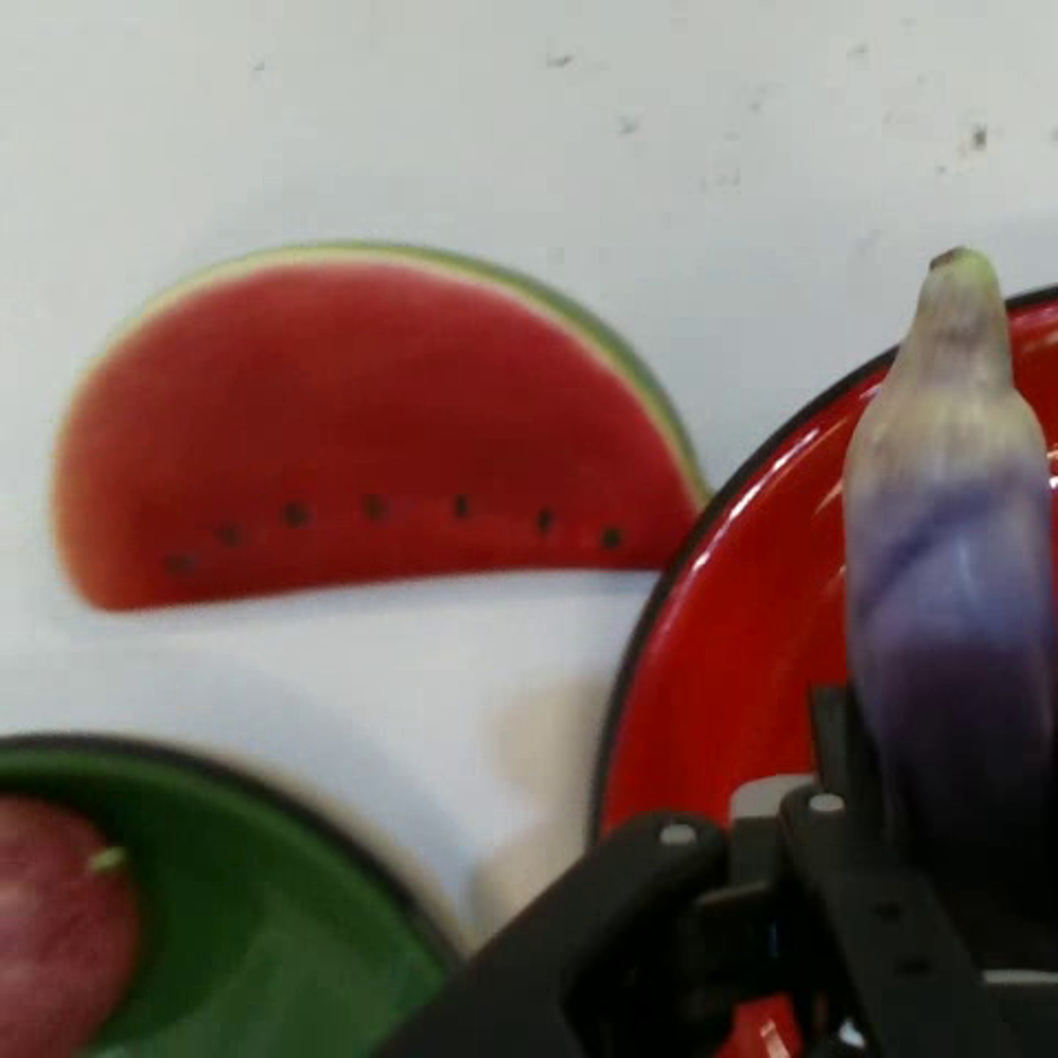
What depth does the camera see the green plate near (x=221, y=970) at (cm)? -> About 29.6 cm.
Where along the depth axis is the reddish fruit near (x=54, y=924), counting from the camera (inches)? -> About 10.6 in.
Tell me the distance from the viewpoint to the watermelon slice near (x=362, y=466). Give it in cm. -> About 29.3 cm.
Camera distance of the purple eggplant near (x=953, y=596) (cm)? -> About 14.8 cm.
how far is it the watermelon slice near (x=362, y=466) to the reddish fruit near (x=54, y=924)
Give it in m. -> About 0.111 m.
